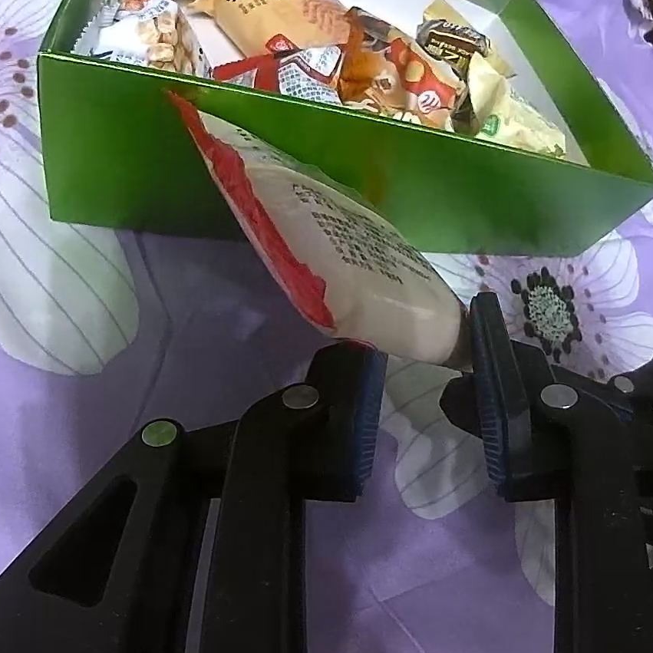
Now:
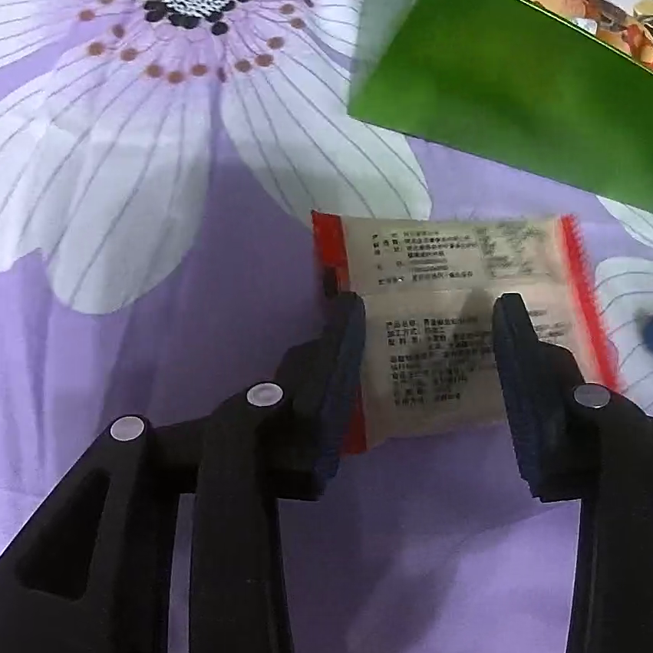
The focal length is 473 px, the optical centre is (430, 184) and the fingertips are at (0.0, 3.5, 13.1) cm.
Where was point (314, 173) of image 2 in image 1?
[15, 287]
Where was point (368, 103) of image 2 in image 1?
[64, 203]
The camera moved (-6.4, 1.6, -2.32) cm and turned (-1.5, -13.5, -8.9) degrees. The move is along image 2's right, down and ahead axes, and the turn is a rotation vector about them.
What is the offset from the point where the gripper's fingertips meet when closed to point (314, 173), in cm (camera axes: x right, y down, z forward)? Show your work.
Match in image 1: (15, 287)
Lens distortion: too large to triangulate
Estimated depth ≈ 14.9 cm
Right of the camera = (x - centre x) · depth / focal length = (314 - 430) · 14.9 / 473 = -3.7 cm
Down from the camera = (y - centre y) · depth / focal length = (173 - 184) · 14.9 / 473 = -0.3 cm
From the fingertips = (right, down, depth) - fingertips = (-3.7, -0.3, 14.9) - (0.0, 3.5, 13.1) = (-3.7, -3.8, 1.8) cm
If I closed now, would that point be between the fingertips? no
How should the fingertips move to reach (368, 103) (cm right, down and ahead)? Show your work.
Match in image 1: (64, 203)
Lens distortion: too large to triangulate
Estimated depth ≈ 16.1 cm
Right of the camera = (x - centre x) · depth / focal length = (368 - 430) · 16.1 / 473 = -2.1 cm
Down from the camera = (y - centre y) · depth / focal length = (103 - 184) · 16.1 / 473 = -2.8 cm
From the fingertips = (right, down, depth) - fingertips = (-2.1, -2.8, 16.1) - (0.0, 3.5, 13.1) = (-2.1, -6.3, 3.0) cm
If I closed now, would that point be between the fingertips? no
